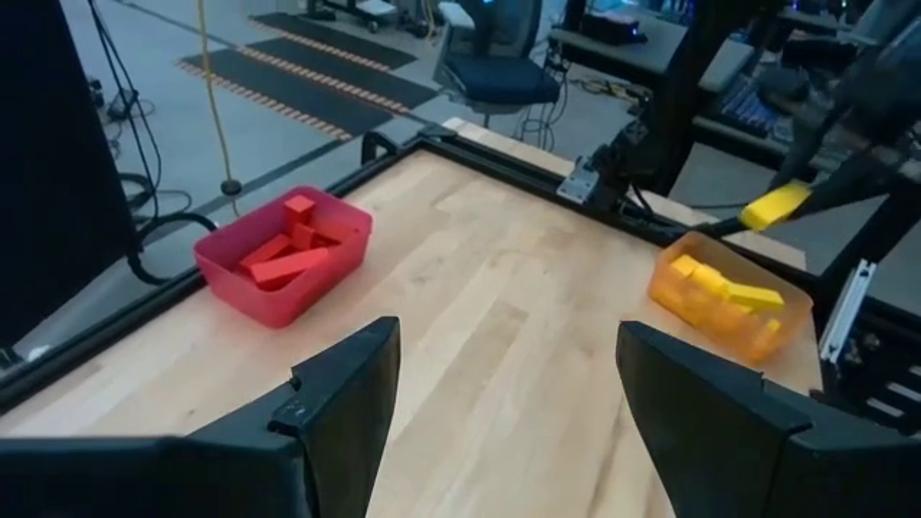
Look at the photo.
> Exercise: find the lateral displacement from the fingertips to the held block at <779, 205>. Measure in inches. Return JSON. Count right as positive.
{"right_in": 10.8}
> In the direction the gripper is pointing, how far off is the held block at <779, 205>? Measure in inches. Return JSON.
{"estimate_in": 12.5}
